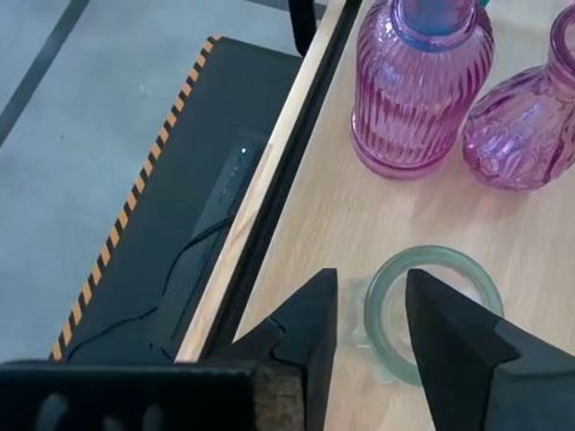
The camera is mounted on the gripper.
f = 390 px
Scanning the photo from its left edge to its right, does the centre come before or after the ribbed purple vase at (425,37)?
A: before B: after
A
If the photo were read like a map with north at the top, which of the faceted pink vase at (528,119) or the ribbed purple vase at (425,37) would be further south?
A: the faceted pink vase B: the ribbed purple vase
A
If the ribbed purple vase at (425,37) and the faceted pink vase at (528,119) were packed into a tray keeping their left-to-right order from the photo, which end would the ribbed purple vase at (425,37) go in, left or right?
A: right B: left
B
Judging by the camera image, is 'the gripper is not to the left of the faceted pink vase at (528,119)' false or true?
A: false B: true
A
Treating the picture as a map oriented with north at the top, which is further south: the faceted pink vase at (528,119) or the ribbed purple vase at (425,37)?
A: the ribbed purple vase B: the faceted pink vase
B
